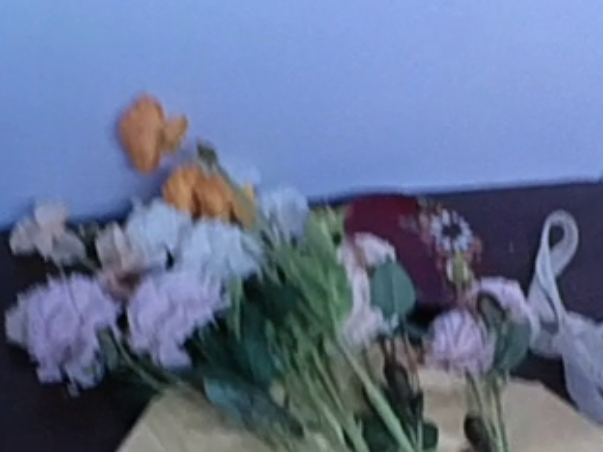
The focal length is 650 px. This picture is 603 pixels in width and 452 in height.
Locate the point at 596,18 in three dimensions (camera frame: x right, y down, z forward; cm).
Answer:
(34.1, -23.6, 67.1)

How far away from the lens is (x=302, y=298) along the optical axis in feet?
1.520

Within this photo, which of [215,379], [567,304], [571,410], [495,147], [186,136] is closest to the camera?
[215,379]

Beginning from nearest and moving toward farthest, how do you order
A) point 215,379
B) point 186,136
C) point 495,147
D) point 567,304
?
point 215,379 < point 186,136 < point 567,304 < point 495,147

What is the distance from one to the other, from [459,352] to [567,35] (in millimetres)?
405

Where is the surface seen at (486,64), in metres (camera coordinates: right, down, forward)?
(0.195, -0.168, 0.651)

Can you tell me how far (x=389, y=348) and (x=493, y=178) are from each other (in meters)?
0.385

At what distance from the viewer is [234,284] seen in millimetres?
467

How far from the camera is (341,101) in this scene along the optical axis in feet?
1.990

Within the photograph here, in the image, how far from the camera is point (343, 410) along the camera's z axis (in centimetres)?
45.8

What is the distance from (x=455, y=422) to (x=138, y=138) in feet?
1.113

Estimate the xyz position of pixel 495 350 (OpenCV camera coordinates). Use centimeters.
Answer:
(15.3, 9.7, 49.1)

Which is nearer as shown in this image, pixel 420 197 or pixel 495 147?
pixel 420 197

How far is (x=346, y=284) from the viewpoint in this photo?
1.504ft

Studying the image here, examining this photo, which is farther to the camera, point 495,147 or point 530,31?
point 495,147

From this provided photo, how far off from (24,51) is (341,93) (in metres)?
0.289

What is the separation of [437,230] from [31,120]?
1.326 ft

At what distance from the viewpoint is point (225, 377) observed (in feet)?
1.351

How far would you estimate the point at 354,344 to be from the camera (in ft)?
1.518

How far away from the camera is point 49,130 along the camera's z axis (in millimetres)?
497

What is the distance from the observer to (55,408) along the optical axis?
16.14 inches

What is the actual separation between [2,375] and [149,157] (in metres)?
0.216
